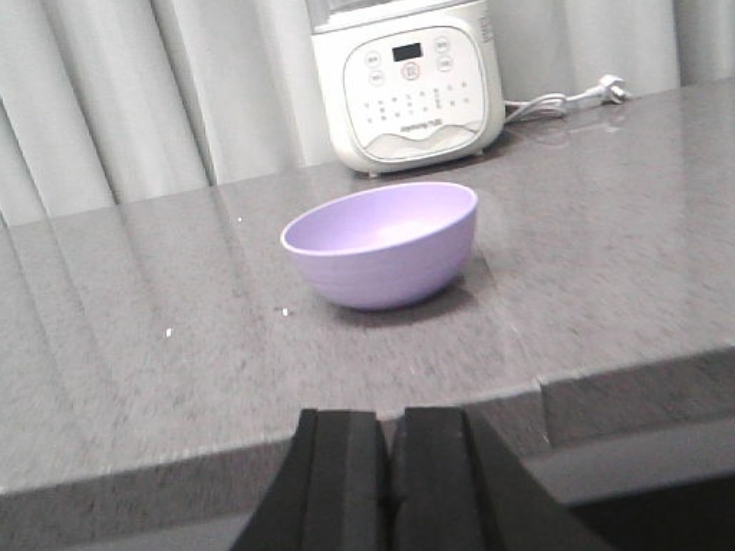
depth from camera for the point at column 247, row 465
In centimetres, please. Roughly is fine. 37
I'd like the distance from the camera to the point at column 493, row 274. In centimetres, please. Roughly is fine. 49
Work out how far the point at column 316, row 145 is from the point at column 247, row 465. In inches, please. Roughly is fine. 25
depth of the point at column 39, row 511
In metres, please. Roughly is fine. 0.38
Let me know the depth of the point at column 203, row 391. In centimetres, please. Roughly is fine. 42
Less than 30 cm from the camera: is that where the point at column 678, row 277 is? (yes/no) No.
